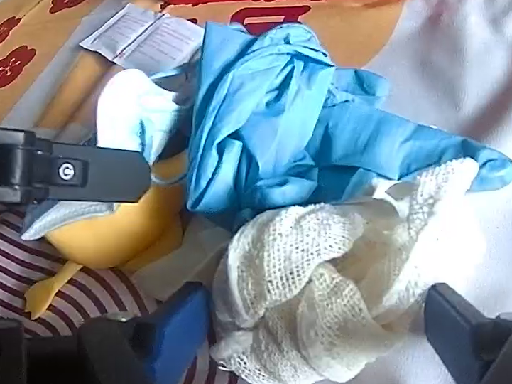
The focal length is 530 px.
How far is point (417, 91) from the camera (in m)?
0.240
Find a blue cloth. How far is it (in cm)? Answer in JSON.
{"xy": [289, 126], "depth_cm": 18.3}
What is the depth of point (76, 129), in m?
0.277
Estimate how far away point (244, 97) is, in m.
0.180
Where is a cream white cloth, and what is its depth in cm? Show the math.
Position in the image: (317, 289)
Opposite edges: (329, 204), (372, 359)
Apparent span = sqrt((372 - 329)**2 + (359 - 204)**2) = 161 px
True span ~ 4.2 cm
Depth = focal length * true span / apparent span = 530 * 4.2 / 161 = 13.8 cm
